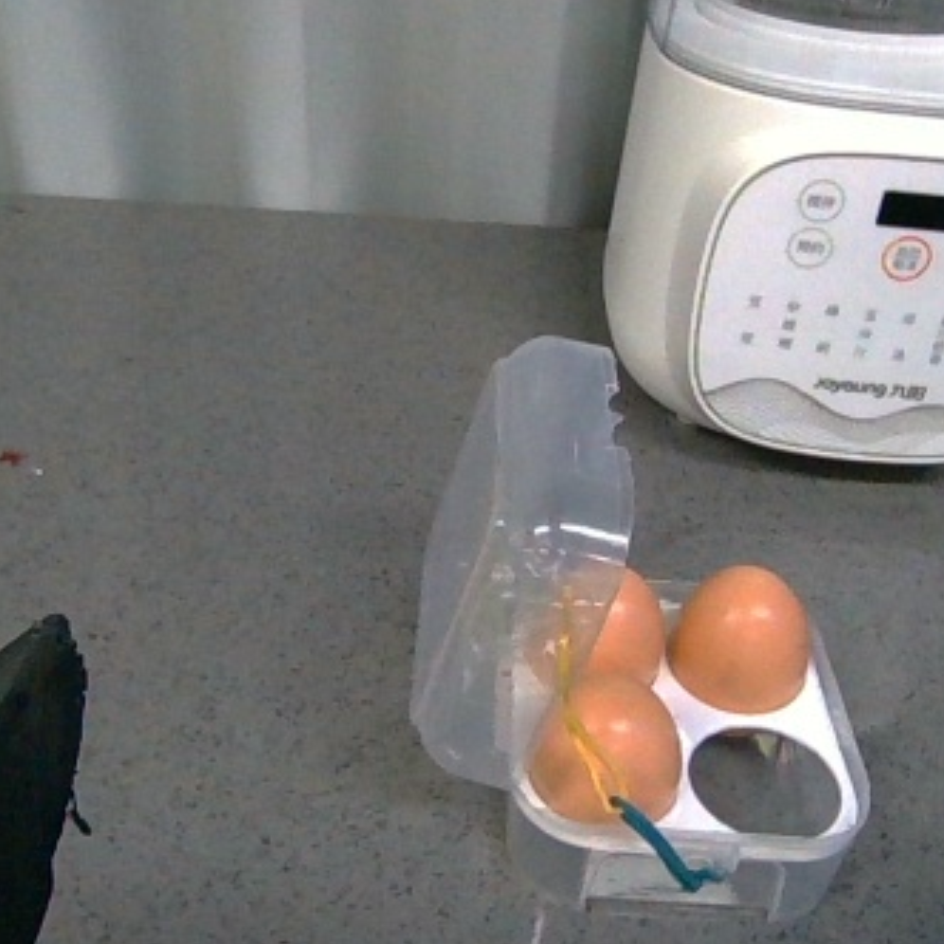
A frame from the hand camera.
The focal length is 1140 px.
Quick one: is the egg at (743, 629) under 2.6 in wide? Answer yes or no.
yes

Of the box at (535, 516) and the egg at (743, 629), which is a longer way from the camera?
the egg

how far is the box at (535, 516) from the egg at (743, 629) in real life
about 13.1 cm

